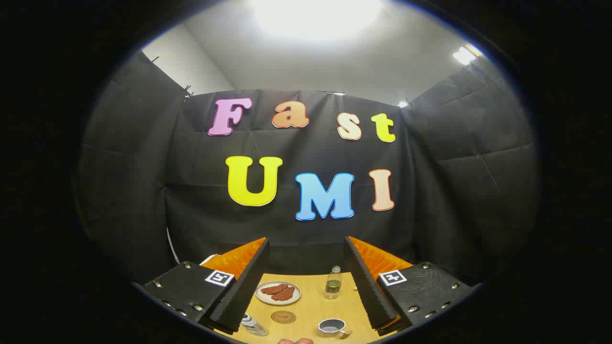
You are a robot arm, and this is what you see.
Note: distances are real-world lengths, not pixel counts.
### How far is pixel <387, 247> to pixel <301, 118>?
It comes to 1124 millimeters.

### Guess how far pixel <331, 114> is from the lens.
Close to 998 millimeters.

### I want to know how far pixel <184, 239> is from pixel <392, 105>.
roughly 1953 millimeters

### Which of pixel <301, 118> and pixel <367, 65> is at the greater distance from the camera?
My answer is pixel <367, 65>.

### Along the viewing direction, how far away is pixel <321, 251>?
About 779 millimeters.

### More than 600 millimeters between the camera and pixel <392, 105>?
Yes.

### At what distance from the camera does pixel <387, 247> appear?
About 832 millimeters from the camera.

